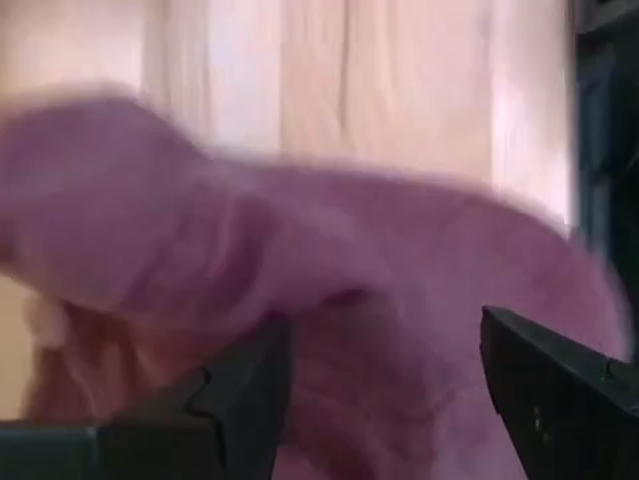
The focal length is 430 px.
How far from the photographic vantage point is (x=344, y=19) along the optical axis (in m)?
0.182

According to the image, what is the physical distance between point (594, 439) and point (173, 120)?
156 mm

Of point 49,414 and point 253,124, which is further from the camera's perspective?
point 253,124

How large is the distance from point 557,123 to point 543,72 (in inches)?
1.03

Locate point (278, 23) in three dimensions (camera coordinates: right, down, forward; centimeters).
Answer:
(-1.6, -8.7, 17.5)

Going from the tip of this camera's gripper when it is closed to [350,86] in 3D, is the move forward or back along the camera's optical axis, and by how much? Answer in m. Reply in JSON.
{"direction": "forward", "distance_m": 0.073}

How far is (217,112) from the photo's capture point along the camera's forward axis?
0.166 m

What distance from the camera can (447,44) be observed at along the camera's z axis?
0.196 m

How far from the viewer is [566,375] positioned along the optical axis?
0.068 metres

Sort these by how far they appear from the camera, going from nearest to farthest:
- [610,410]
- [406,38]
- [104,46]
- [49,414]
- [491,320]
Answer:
[610,410] → [491,320] → [49,414] → [104,46] → [406,38]

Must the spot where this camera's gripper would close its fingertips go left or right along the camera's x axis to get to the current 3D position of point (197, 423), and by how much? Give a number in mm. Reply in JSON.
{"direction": "left", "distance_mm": 32}

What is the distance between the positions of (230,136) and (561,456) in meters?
0.144

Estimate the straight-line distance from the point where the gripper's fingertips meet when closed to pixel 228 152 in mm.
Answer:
93

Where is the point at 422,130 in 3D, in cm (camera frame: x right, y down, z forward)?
(4.6, -4.9, 18.9)

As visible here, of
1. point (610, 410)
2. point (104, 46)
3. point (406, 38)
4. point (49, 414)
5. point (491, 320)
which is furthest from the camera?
point (406, 38)

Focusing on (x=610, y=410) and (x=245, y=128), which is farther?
(x=245, y=128)

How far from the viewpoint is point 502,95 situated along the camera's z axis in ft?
0.663

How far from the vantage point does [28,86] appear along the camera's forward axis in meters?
0.150

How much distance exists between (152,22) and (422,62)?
0.112 m

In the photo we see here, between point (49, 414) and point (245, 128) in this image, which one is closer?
point (49, 414)

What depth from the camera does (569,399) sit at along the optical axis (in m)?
0.067

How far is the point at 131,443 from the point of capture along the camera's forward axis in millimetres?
41

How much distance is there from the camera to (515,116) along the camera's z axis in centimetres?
20.4

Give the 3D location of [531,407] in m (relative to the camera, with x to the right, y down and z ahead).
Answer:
(0.041, 0.032, 0.079)

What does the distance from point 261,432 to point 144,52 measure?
5.58 inches

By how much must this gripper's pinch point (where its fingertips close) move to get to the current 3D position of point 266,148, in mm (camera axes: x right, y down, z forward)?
(-37, -56, 62)

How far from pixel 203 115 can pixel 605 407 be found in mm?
153
